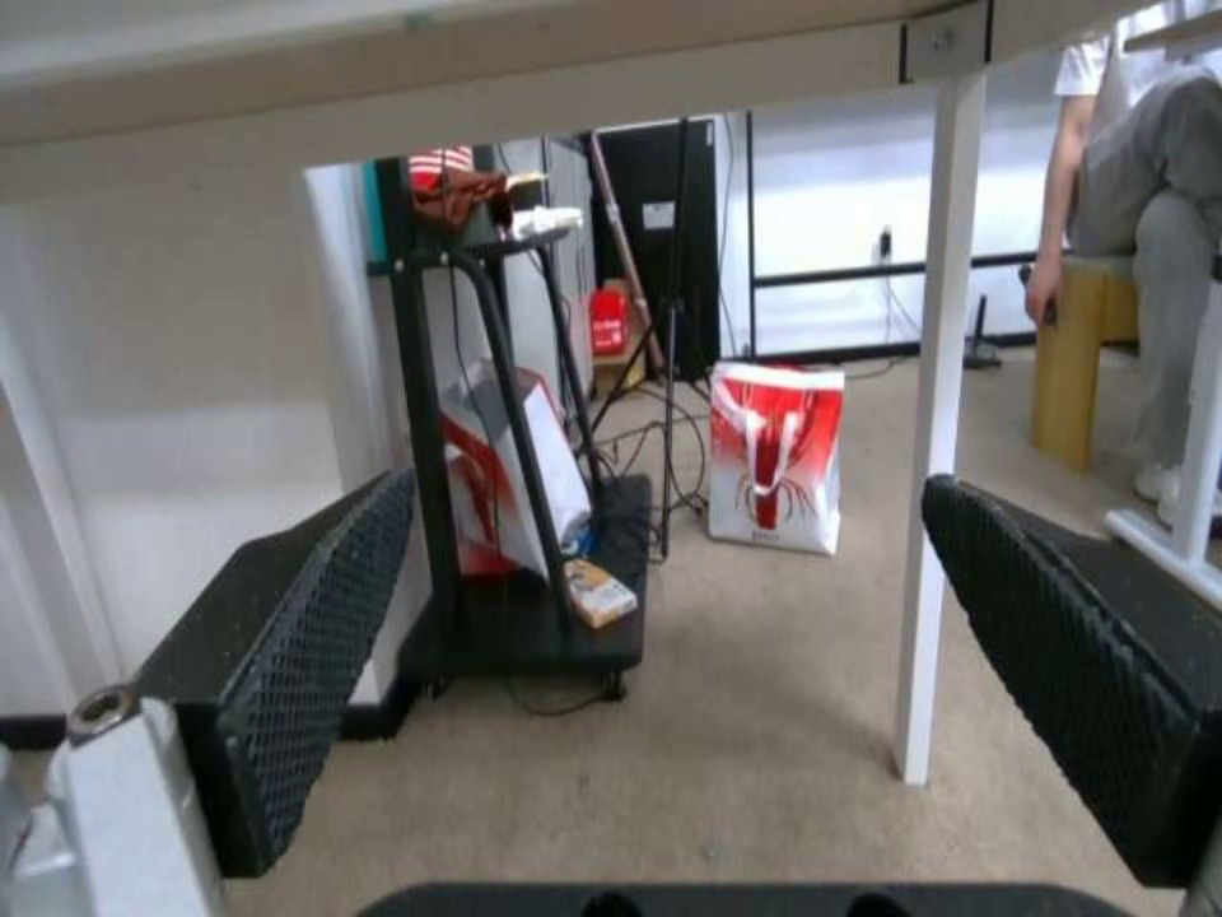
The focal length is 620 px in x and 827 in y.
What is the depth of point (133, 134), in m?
0.688
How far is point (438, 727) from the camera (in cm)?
102.6
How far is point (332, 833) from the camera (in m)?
0.863
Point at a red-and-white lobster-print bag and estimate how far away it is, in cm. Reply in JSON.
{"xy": [774, 488], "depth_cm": 135.8}
